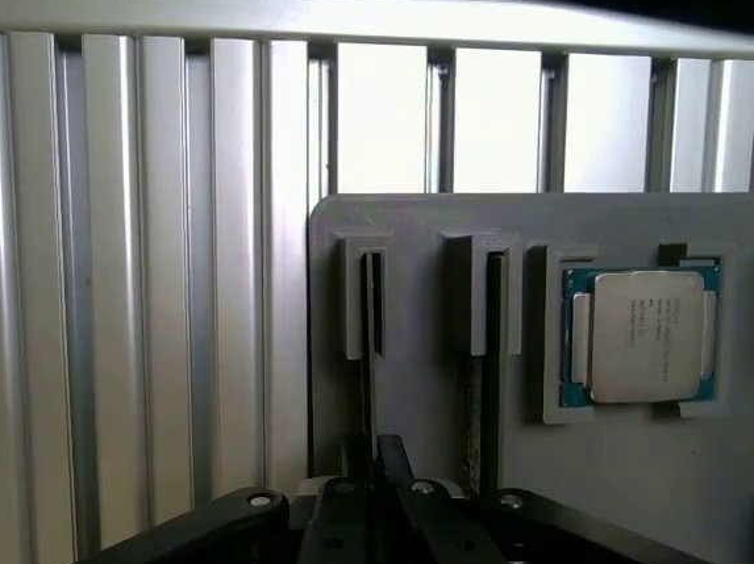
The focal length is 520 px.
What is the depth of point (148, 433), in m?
0.175
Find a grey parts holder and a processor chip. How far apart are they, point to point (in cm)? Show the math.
Grey parts holder: at (474, 263), depth ≈ 14.7 cm
Processor chip: at (638, 325), depth ≈ 16.1 cm
Difference in the image plane ≈ 5.9 cm
Depth difference = 16.1 - 14.7 = 1.4 cm
Total distance = √(difference in the image plane² + depth difference²) = √(5.9² + 1.4²) = 6.1 cm
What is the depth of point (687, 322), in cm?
16.3
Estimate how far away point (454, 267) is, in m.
0.161
